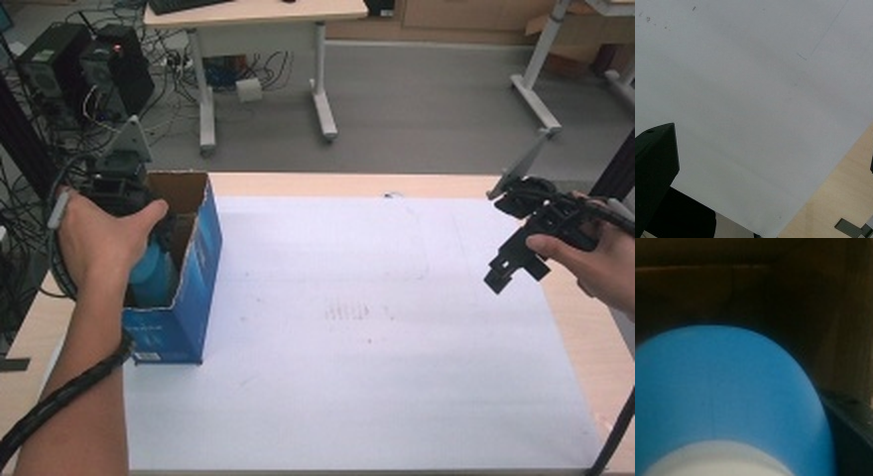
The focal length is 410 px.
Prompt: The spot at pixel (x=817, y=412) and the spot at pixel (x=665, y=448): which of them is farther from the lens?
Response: spot at pixel (x=817, y=412)

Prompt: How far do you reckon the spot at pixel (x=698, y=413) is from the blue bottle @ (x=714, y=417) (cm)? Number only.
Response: 0.3

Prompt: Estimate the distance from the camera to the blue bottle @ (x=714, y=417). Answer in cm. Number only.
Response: 7.7

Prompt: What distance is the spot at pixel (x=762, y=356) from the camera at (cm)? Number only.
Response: 9.4

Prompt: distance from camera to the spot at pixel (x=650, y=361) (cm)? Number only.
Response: 8.9

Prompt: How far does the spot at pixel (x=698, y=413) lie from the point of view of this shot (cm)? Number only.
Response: 7.7

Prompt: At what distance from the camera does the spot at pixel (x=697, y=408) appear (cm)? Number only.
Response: 7.8

